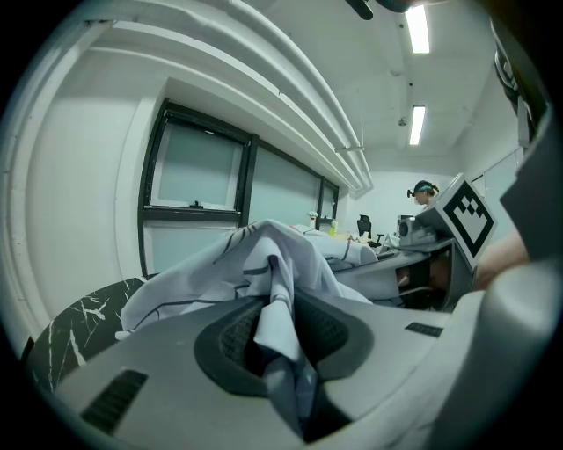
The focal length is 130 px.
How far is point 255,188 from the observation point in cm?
144.1

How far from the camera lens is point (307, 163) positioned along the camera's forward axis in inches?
76.46

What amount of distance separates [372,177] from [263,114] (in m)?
3.870

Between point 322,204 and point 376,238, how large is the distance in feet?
7.218

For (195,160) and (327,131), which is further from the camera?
(327,131)

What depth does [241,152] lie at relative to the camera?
4.125 ft

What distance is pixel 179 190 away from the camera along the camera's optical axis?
3.037 ft

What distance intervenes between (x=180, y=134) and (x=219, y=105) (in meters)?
0.397

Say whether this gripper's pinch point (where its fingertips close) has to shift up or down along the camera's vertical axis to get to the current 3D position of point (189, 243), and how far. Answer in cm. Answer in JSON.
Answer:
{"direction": "down", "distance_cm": 13.2}

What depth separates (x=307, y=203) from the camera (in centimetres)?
225.4

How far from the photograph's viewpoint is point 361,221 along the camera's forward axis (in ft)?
10.060

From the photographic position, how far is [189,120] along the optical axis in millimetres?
780

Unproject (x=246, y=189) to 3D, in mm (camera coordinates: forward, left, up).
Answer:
(1275, 329, 332)

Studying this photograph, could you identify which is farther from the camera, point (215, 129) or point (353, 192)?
point (353, 192)

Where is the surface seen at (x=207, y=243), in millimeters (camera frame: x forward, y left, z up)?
(1146, 680, -198)

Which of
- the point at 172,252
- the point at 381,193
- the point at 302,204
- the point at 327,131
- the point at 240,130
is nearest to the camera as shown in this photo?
the point at 172,252

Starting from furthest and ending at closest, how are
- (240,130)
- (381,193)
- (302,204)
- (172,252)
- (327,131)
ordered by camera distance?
(381,193) > (302,204) > (327,131) > (240,130) > (172,252)

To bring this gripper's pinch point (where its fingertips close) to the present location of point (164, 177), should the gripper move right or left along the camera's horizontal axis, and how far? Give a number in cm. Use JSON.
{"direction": "left", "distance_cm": 91.3}

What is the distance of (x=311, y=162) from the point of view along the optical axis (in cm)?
184.4

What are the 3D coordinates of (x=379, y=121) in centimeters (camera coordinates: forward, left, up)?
(209.6, -220.6, 224.4)

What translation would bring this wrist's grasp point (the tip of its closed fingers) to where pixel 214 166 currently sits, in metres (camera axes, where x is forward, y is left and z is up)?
(0.984, 0.610, 0.571)

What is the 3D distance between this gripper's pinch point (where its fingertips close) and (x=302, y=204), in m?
2.099

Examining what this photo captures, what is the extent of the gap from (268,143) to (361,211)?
135.53 inches

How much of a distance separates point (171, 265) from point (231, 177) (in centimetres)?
98.8

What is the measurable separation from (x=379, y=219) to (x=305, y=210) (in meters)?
2.584

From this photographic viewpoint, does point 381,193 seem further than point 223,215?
Yes

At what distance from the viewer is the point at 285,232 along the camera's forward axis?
0.109 metres
